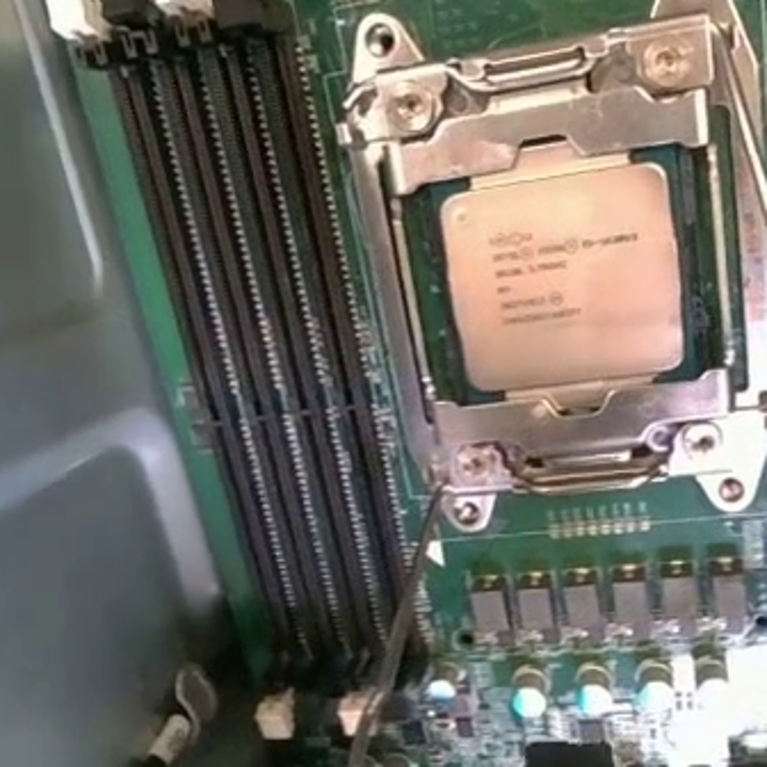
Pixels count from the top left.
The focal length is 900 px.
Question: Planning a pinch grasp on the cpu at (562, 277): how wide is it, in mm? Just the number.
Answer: 44

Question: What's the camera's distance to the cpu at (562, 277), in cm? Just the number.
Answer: 16.9

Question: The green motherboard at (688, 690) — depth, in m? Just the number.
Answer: 0.205

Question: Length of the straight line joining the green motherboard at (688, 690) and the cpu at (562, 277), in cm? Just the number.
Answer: 9.8

